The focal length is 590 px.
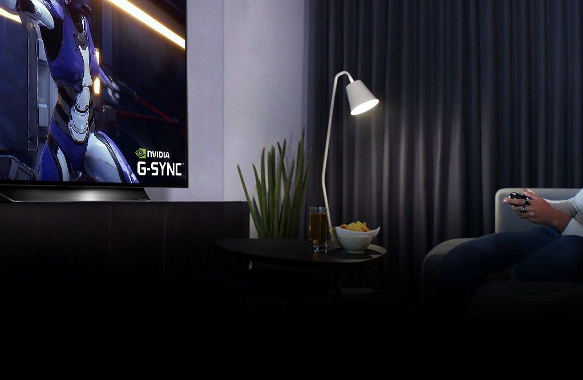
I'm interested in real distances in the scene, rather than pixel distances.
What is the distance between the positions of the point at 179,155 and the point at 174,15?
72 centimetres

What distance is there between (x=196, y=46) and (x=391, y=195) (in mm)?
1477

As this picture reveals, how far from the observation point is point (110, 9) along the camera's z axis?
252 centimetres

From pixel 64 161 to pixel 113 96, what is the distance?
40 cm

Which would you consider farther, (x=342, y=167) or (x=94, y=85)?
(x=342, y=167)

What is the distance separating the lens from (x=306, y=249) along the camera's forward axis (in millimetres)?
2087

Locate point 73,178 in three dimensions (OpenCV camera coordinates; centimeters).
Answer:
(-84, -5, 230)

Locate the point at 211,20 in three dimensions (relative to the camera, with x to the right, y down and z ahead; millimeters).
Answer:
(-497, -1056, 3612)

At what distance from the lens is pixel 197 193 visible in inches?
136

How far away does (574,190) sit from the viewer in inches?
102

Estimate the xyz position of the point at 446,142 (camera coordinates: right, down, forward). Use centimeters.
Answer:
(93, -29, 346)

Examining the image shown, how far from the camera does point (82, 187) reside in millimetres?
2337

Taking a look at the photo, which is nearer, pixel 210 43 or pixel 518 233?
pixel 518 233

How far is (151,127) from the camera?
2725 mm

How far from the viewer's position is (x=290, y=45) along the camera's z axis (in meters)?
3.76

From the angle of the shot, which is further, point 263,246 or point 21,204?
point 263,246

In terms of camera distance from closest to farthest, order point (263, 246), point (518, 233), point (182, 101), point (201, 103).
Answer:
point (518, 233) < point (263, 246) < point (182, 101) < point (201, 103)

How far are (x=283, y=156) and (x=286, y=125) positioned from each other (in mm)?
343

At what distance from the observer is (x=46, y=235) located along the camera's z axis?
191cm

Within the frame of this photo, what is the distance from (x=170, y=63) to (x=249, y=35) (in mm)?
987

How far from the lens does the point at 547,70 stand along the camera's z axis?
3.33 m

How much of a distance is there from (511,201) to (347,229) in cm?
51

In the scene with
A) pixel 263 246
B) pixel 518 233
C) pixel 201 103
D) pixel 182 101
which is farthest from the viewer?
pixel 201 103
